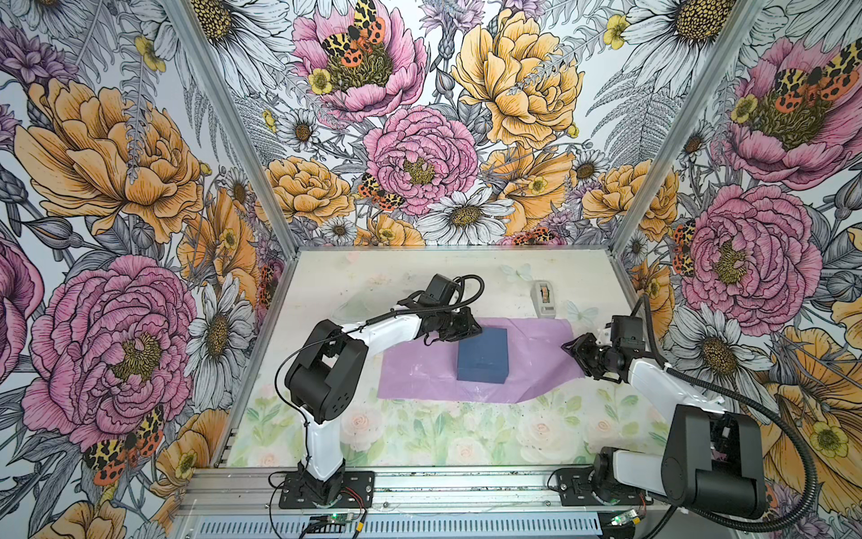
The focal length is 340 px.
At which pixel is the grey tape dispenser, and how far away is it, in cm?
(542, 290), 106.1 cm
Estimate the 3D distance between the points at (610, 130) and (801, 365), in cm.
69.6
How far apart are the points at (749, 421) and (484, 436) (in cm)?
52.1
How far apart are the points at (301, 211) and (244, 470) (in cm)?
77.4
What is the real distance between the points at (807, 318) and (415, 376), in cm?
83.0
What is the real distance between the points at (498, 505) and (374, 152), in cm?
96.2
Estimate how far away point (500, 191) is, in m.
1.109
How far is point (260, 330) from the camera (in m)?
1.077
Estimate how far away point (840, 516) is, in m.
0.576
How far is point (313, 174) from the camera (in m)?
1.058
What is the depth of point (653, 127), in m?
0.954
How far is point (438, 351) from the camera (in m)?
0.971
